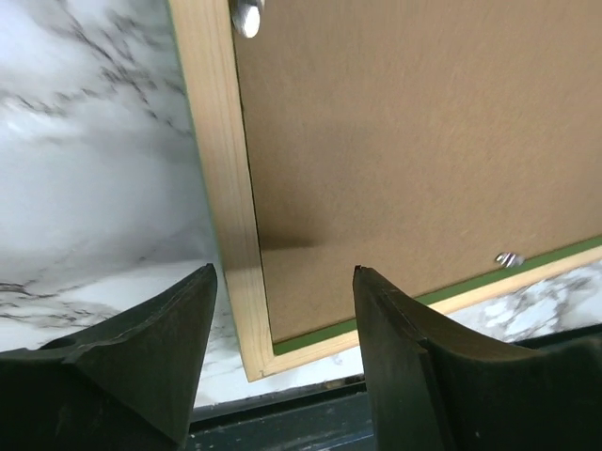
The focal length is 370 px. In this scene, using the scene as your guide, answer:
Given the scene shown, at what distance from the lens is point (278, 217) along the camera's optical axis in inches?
6.22

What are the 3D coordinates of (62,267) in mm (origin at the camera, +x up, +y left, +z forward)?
(-14, 93, 140)

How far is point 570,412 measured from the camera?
0.122ft

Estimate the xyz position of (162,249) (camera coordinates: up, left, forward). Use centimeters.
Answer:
(-0.8, 5.8, 15.2)

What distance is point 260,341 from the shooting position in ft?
0.59

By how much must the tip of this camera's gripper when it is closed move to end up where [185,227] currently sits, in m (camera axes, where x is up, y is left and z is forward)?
(0.020, 0.042, 0.001)

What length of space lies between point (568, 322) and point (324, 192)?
1.078ft

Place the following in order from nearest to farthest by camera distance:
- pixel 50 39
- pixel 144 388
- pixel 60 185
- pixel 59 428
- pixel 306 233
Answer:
pixel 59 428 → pixel 144 388 → pixel 50 39 → pixel 60 185 → pixel 306 233

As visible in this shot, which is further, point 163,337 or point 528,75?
point 528,75

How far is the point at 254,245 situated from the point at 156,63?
0.240 ft

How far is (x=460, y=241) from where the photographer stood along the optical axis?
8.43 inches

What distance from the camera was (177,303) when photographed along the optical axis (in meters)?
0.10

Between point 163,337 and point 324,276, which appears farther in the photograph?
point 324,276

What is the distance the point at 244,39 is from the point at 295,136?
38 mm

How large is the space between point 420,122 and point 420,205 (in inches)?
1.74

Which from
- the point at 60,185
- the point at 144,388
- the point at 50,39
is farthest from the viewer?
the point at 60,185

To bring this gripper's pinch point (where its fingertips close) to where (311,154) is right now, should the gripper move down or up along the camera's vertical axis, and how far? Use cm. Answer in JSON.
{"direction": "up", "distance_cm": 4.9}

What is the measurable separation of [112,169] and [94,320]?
7.2 cm

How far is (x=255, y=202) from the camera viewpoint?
0.15 m

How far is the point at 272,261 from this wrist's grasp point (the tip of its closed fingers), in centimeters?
2.2

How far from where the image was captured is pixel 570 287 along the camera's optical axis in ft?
1.02

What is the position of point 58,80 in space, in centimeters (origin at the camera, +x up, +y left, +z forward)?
(4.5, 7.3, 10.9)

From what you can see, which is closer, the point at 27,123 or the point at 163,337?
the point at 163,337

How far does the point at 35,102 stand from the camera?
0.11 metres

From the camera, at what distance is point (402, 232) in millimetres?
192

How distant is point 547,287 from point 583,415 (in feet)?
1.02

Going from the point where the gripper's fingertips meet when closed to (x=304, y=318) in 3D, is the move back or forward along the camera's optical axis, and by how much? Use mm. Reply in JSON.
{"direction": "forward", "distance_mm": 49}
